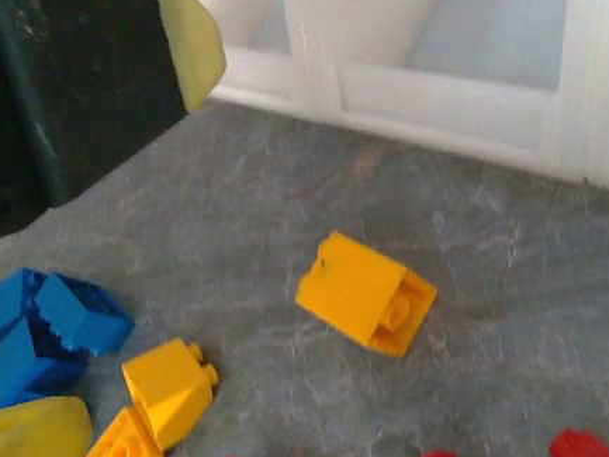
[request] If this shot were printed on clear film and looked at from the back, would the blue brick at (80, 310) appear on the right or left of the yellow brick at (364, 293)?
A: left B: right
[reply] B
[request] To slide the blue brick at (80, 310) away from the centre of the photo, which side of it should you push on, right or left?
A: right B: left
[reply] A
